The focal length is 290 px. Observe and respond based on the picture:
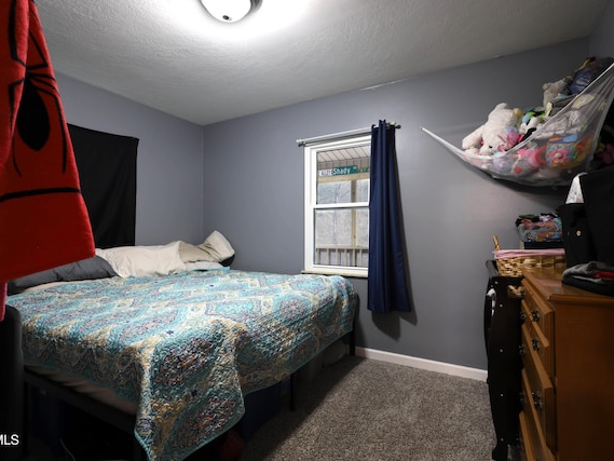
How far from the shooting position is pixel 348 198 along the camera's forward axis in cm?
299

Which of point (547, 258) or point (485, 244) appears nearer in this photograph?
point (547, 258)

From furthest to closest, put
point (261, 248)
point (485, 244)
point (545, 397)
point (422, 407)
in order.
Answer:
1. point (261, 248)
2. point (485, 244)
3. point (422, 407)
4. point (545, 397)

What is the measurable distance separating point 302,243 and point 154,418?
2.16 metres

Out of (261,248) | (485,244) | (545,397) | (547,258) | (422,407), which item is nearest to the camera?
(545,397)

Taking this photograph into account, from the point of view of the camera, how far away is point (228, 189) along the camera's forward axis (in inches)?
138

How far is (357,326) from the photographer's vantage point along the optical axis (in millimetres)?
2704

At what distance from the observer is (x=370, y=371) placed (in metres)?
2.34

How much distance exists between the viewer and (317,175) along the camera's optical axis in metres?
3.09

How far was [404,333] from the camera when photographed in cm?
251

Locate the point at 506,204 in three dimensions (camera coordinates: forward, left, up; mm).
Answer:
(2148, -1489, 194)

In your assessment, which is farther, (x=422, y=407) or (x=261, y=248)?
(x=261, y=248)

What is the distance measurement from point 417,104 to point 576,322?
7.20 ft

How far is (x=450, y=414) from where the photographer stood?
179 cm

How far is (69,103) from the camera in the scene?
250cm

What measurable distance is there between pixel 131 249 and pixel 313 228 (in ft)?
5.76

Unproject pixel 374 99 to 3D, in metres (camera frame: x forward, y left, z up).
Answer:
(2.65, -0.62, 1.20)

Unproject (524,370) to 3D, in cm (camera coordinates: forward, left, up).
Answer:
(122, -92, -59)

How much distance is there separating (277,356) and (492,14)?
7.80 feet

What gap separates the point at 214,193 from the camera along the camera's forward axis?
3.60 m

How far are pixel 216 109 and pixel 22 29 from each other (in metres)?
3.02

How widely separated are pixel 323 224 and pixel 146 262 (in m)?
1.74

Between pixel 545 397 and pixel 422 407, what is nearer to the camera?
pixel 545 397
